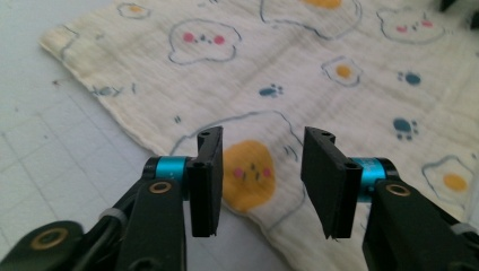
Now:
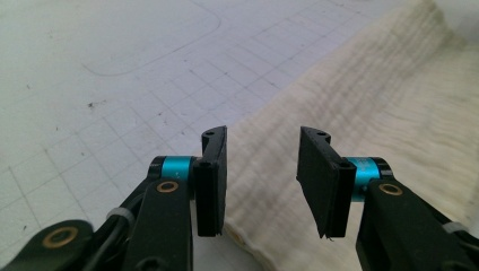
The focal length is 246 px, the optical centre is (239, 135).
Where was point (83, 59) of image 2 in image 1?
[45, 32]
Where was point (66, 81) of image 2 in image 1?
[26, 58]
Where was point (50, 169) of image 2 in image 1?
[8, 156]
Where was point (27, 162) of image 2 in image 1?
out of view
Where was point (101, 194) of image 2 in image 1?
[66, 181]
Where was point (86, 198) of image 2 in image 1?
[50, 185]
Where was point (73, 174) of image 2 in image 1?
[35, 160]
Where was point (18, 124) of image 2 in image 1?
out of view
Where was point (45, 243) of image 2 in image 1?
on the gripper
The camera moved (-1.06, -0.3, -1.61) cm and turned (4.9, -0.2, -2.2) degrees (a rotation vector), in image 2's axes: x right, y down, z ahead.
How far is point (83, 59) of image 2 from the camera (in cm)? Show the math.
In image 1: (45, 32)
Lens distortion: small
Without the rotation = (45, 32) rotated by (-4.9, 0.2, 2.2) degrees = (56, 49)
Shift in x = 56 - 83 = -27 px
Pixels from centre = 56 - 239 = -183 px
Depth = (focal length × move right - pixels from centre × move ahead) / shift = (246 × (-1.06) - (-183) × (-1.61)) / (-27) = (-260.76 - 294.63) / (-27) = -555.39 / (-27) = 20.6 cm
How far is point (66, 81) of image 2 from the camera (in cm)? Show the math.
In image 1: (26, 58)
Lens distortion: small
Without the rotation = (26, 58) rotated by (-4.9, 0.2, 2.2) degrees = (35, 73)
Shift in x = 35 - 66 = -31 px
Pixels from centre = 35 - 239 = -204 px
Depth = (focal length × move right - pixels from centre × move ahead) / shift = (246 × (-1.06) - (-204) × (-1.61)) / (-31) = (-260.76 - 328.44) / (-31) = -589.2 / (-31) = 19.0 cm
